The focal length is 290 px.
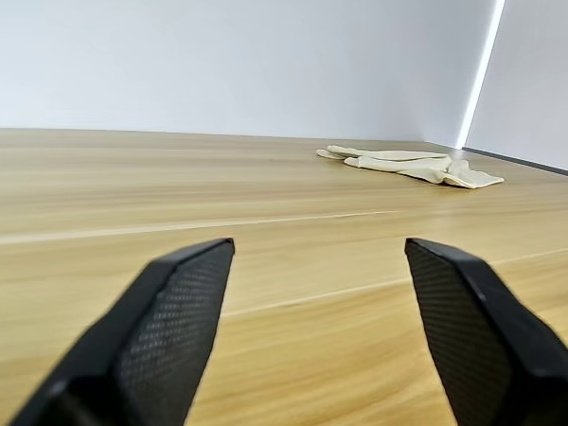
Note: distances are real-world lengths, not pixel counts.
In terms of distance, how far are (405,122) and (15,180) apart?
2.886 ft

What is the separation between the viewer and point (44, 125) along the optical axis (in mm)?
574

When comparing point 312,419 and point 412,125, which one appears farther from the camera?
point 412,125

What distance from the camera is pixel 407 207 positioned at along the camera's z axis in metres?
0.355

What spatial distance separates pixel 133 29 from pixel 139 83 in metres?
0.092

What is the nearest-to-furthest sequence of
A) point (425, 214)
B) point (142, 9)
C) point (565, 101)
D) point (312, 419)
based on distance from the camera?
point (312, 419) → point (425, 214) → point (142, 9) → point (565, 101)

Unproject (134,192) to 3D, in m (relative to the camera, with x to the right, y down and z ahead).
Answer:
(-0.168, -0.023, 0.330)

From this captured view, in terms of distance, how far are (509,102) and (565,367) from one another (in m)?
1.043

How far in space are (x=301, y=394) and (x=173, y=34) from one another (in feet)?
2.180

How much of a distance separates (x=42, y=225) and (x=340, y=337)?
0.259 meters

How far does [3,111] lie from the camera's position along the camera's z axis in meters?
0.540

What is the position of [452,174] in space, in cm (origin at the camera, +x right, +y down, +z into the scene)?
(29.4, -6.7, 49.5)

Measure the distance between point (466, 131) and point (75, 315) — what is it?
111.6 cm

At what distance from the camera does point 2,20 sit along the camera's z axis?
484 mm

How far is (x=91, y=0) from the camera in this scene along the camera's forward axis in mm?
519

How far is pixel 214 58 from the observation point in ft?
2.027

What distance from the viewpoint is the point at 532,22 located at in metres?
0.757

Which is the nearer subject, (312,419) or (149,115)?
(312,419)

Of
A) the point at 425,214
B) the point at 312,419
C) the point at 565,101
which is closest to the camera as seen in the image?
the point at 312,419

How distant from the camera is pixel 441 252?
0.076 m

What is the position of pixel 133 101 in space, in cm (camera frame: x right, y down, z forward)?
(-30.6, -22.5, 60.1)

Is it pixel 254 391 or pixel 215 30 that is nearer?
pixel 254 391

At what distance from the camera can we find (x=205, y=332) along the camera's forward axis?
81 millimetres
